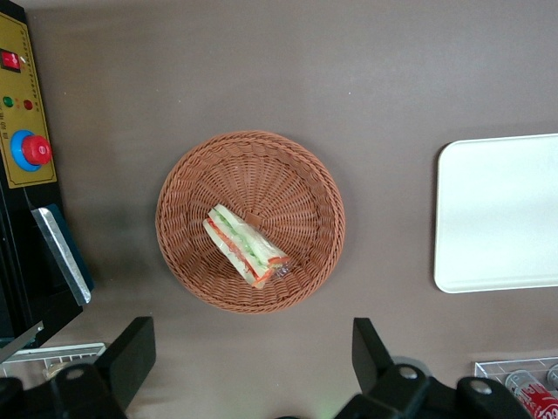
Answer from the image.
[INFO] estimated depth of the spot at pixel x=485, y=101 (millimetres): 528
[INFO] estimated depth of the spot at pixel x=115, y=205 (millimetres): 574
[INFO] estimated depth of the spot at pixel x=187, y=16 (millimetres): 505
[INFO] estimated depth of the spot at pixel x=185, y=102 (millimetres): 534
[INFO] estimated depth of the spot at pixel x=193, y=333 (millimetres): 630
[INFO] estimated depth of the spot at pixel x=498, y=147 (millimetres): 541
